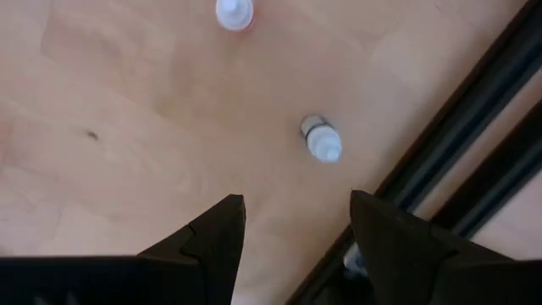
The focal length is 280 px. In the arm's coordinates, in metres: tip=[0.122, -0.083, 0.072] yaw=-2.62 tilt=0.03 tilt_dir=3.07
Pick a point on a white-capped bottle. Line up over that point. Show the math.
White-capped bottle: at (320, 139)
Going straight down, the gripper lands at: (285, 136)
Error right in the image ≈ 0.018 m
Error up in the image ≈ 0.008 m
Image right, in the arm's axes = (cos(yaw), sin(yaw)) = (cos(-2.62), sin(-2.62)) = (-0.867, -0.498)
Image up, in the arm's axes = (-sin(yaw), cos(yaw)) = (0.498, -0.867)
Move = error right * image right + error up * image up = 0.018 * (-0.867, -0.498) + 0.008 * (0.498, -0.867) = (-0.012, -0.016) m
Goal = tip + move = (0.122, -0.083) + (-0.012, -0.016) = (0.110, -0.099) m
Distance to move = sqrt((-0.012)^2 + (-0.016)^2) = 0.02000 m
Lined up before the move (within 0.02 m)? 0.02000 >= 0.02, so no
